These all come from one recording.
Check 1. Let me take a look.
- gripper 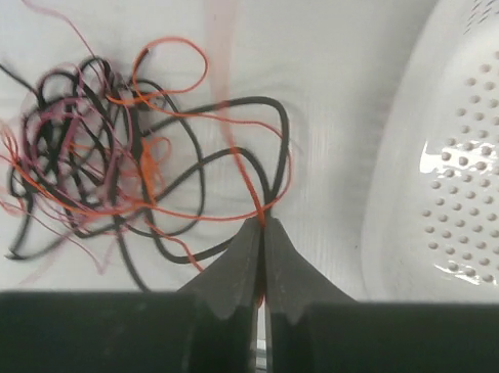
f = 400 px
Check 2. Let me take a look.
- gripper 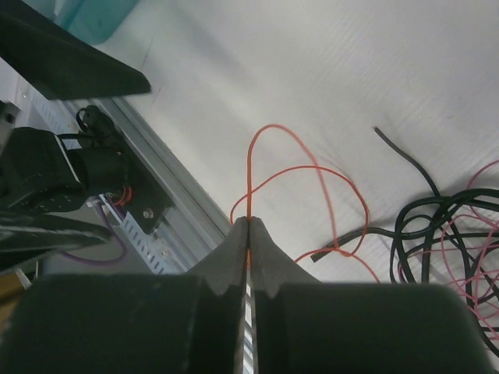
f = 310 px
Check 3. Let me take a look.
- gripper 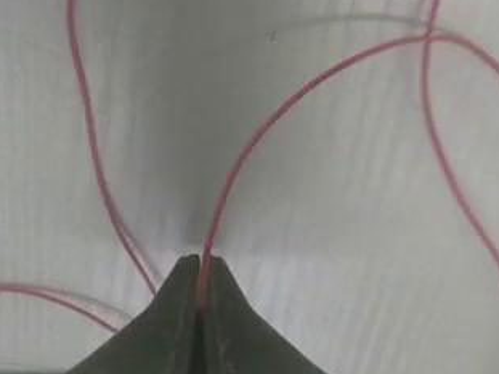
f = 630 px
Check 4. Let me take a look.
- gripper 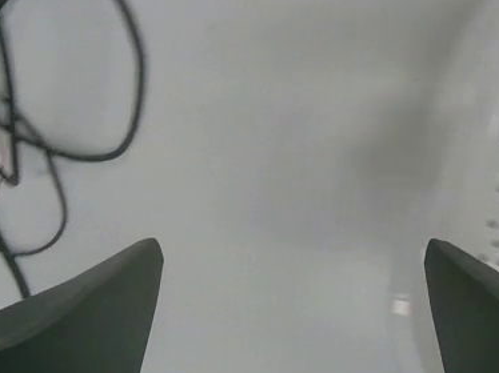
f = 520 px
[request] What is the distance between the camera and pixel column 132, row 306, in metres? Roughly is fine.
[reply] It's roughly 0.13 metres from the lens.
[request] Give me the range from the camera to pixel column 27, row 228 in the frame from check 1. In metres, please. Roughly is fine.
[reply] I'd estimate 0.38 metres.
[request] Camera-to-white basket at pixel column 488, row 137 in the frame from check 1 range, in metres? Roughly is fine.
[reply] Around 0.27 metres.
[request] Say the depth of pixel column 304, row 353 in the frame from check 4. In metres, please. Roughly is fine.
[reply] 0.35 metres or so.
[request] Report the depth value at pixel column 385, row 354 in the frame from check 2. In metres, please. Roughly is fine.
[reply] It's 0.03 metres away.
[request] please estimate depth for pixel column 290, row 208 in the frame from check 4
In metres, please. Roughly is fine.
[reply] Close to 0.34 metres.
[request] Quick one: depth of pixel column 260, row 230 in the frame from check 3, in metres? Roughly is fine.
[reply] 0.15 metres or so.
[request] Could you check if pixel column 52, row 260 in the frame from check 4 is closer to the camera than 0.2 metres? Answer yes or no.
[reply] no
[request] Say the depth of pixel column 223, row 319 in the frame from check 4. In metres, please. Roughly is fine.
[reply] Somewhere near 0.37 metres.
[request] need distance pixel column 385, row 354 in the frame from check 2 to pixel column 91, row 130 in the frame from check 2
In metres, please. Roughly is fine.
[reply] 0.47 metres
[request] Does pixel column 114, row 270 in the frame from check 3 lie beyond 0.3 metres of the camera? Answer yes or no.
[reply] no
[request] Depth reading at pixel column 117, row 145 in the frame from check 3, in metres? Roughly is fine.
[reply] Somewhere near 0.14 metres.
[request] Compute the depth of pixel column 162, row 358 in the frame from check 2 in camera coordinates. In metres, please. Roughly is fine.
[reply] The camera is 0.03 metres from pixel column 162, row 358 in the frame from check 2.
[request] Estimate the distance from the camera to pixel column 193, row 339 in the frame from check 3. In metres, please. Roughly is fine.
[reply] I'd estimate 0.10 metres.
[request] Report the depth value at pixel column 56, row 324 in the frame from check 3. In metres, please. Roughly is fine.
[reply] 0.17 metres or so.
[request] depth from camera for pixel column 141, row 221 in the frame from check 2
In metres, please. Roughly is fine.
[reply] Pixel column 141, row 221 in the frame from check 2 sits about 0.41 metres away.
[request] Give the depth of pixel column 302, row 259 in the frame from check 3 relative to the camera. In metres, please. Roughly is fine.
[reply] About 0.16 metres.
